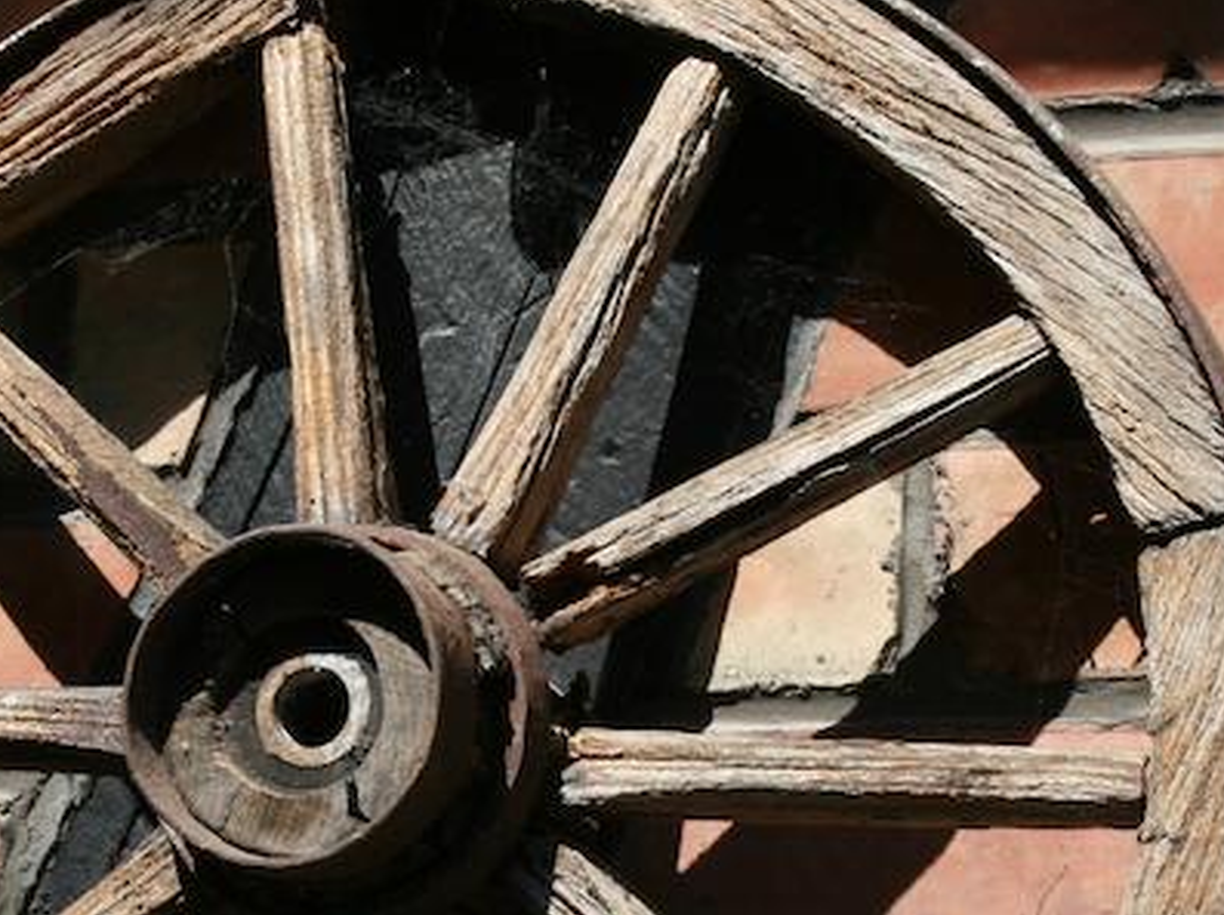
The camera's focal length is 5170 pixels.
In camera coordinates, the wheel hub has a depth of 1.3 m.
The camera sees the wooden wagon wheel at a depth of 1.2 m.
Pixel (386,1) is at a depth of 1.4 m.
